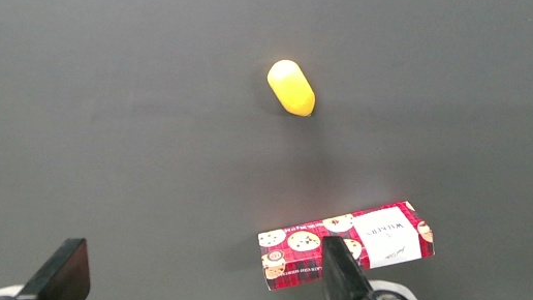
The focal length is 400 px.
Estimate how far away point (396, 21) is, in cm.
56.4
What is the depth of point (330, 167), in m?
0.608
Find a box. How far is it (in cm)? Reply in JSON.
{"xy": [383, 236], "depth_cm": 55.6}
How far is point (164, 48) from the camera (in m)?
0.572
